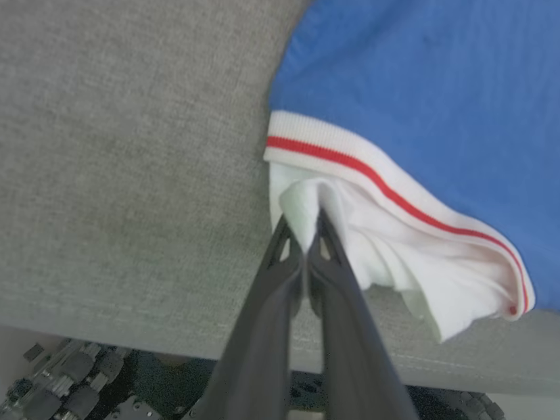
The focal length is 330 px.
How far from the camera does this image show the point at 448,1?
139mm

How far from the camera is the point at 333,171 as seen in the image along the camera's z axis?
0.410 feet

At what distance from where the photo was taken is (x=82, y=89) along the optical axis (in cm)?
11.2

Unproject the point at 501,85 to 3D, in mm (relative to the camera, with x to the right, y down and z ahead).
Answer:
(116, -65, 163)

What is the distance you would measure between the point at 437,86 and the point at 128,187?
0.14 metres

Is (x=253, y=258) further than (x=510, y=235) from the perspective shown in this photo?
No

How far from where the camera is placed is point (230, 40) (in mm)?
124

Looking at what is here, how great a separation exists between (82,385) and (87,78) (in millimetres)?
171

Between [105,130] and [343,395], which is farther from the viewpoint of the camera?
[105,130]

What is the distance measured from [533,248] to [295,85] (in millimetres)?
167

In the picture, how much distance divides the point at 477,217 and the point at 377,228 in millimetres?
65

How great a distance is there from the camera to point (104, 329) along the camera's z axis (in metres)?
0.13

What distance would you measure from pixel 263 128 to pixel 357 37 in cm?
5.3

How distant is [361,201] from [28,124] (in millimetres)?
123

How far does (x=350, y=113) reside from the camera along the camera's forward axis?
12.9cm

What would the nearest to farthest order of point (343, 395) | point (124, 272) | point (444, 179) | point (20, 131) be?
point (343, 395), point (20, 131), point (124, 272), point (444, 179)

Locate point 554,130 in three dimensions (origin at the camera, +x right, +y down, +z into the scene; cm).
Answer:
(16.2, -4.7, 18.2)

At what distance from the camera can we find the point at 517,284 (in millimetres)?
164

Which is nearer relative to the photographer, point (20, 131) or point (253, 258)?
point (20, 131)

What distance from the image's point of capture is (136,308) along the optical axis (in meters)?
0.13

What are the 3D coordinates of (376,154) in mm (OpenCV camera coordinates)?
(39, -23, 131)

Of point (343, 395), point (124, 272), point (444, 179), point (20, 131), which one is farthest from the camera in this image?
point (444, 179)

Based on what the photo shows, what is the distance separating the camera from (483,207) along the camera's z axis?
16.7 cm
